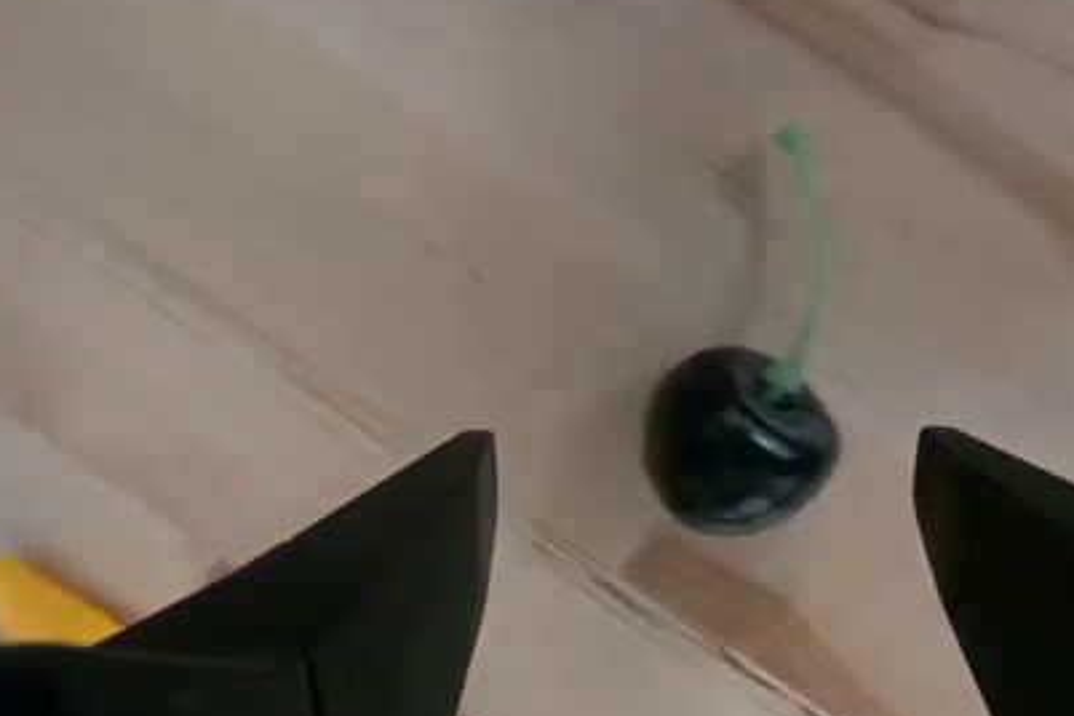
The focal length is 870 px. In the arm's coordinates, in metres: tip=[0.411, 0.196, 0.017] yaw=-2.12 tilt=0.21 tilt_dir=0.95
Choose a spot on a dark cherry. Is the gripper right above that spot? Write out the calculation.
Dark cherry: at (744, 436)
Going straight down, the gripper lands at: (722, 448)
Gap right in the image ≈ 0.003 m
Gap up in the image ≈ 0.002 m
Image right, in the arm's axes = (cos(yaw), sin(yaw)) = (cos(-2.12), sin(-2.12)) = (-0.522, -0.853)
Image up, in the arm's axes = (-sin(yaw), cos(yaw)) = (0.853, -0.522)
Move = gap right × image right + gap up × image up = 0.003 × (-0.522, -0.853) + 0.002 × (0.853, -0.522) = (0.000, -0.004) m
Goal = tip + move = (0.411, 0.196) + (0.000, -0.004) = (0.411, 0.192) m
Length of the move = √(0.000² + (-0.004)²) = 0.004 m
Lined up (within 0.02 m)? 0.004 < 0.02, so yes
